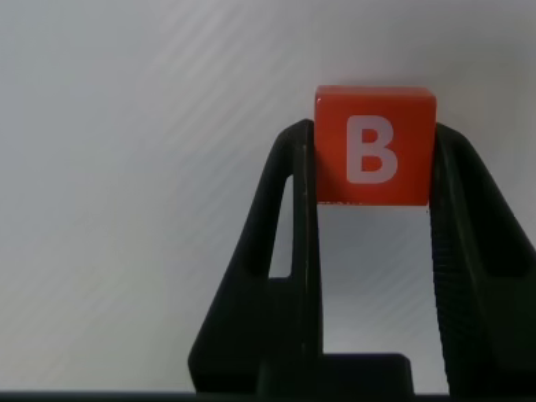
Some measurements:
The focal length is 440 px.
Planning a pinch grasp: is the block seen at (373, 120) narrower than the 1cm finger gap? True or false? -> false
